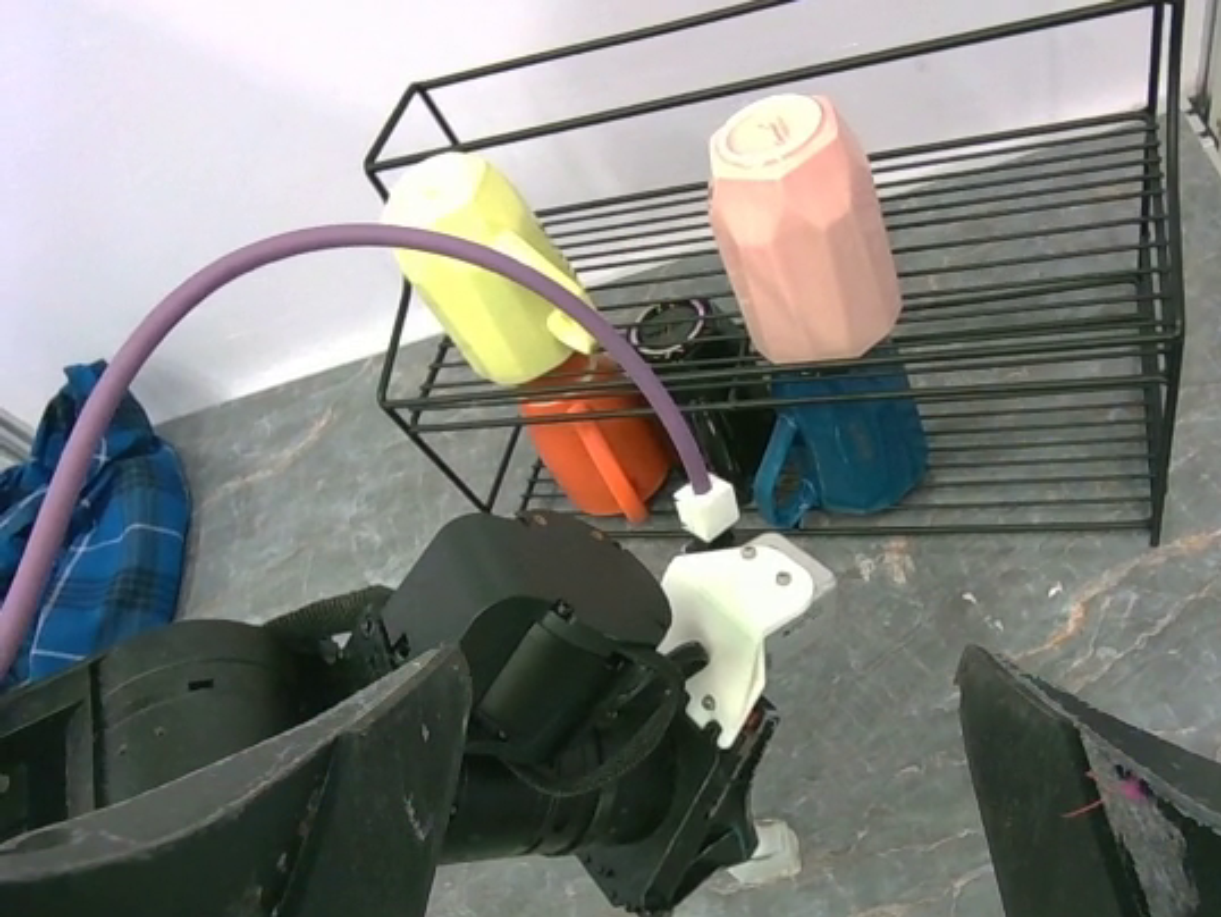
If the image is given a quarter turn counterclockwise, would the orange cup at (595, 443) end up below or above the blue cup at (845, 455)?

Below

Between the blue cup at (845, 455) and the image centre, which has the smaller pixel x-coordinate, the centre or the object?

The centre

